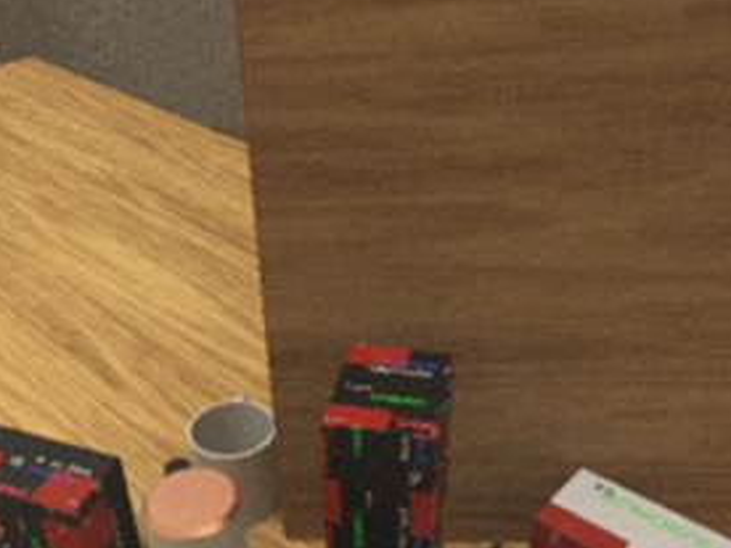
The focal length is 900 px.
Input: How far is the box seen at (22, 506) from where the picture was taken? Give it in cm. Use a full sentence.
Output: The box seen at (22, 506) sits 60.5 centimetres from the camera.
Input: How far is the spot at pixel (512, 475) from where the picture was taken? Give it in cm. Use a full sentence.
Output: The spot at pixel (512, 475) sits 66.5 centimetres from the camera.
Input: How far is the mug seen at (231, 438) from where the picture was taken? Give it in cm. Use a full sentence.
Output: The mug seen at (231, 438) sits 75.1 centimetres from the camera.
